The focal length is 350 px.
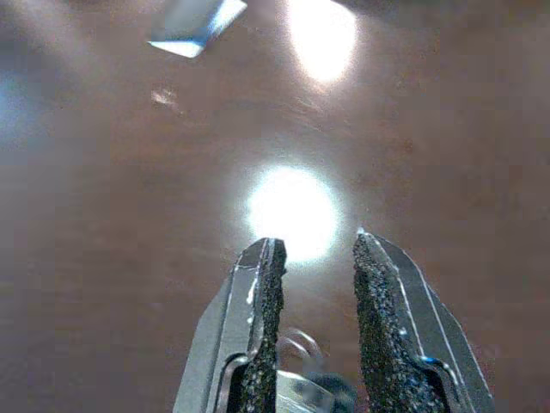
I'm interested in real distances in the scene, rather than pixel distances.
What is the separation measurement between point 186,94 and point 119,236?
0.116 meters

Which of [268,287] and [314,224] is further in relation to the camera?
[314,224]

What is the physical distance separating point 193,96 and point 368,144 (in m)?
0.130

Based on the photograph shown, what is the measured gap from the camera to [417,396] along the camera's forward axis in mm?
63

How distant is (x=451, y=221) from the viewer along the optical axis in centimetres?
16.9

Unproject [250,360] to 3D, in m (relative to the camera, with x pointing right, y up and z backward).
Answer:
(-0.005, -0.030, -0.068)

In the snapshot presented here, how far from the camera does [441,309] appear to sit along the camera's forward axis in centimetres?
7.4

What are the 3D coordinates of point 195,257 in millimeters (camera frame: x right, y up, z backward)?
(-43, -27, -184)

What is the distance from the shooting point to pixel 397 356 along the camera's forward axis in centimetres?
6.7

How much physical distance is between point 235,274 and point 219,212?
11.3cm

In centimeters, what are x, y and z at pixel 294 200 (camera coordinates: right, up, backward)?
(1.0, 0.3, -19.1)

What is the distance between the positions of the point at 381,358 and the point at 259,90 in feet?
0.669

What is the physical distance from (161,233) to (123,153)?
75 mm

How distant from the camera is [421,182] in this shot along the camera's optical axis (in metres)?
0.183

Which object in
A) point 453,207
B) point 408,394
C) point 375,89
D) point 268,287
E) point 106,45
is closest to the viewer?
point 408,394

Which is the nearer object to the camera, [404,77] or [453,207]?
[453,207]

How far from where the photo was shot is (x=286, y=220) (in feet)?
0.609

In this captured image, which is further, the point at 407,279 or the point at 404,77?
the point at 404,77

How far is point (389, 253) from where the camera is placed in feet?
0.297

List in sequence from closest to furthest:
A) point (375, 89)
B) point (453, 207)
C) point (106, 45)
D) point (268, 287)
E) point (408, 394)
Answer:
1. point (408, 394)
2. point (268, 287)
3. point (453, 207)
4. point (375, 89)
5. point (106, 45)

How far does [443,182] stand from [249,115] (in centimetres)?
12.5

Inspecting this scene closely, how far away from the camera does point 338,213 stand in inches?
7.17

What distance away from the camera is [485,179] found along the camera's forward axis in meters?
0.177
